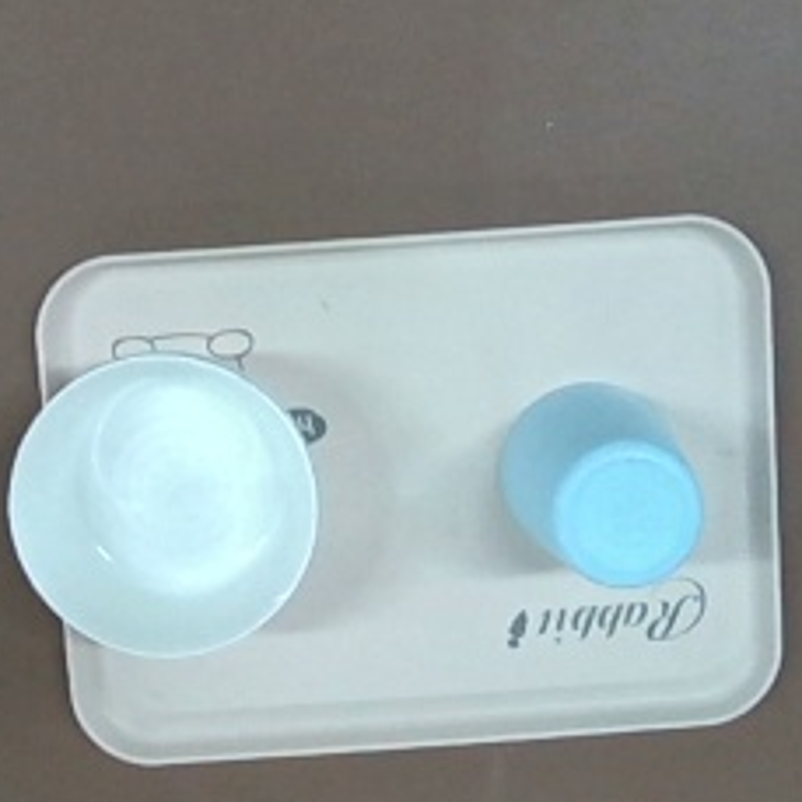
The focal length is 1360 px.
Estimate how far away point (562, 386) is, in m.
0.573
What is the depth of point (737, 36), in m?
0.559
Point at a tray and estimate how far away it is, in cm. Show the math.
Location: (432, 628)
Opposite edges: (397, 240), (432, 743)
Apparent size = √((432 - 397)² + (743 - 240)²) = 504 px
Real size ≈ 21.9 cm
Depth = focal length · real size / apparent size = 1360 · 21.9 / 504 = 59.1 cm
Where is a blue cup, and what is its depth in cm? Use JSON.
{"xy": [597, 478], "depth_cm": 47.3}
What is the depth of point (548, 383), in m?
0.573
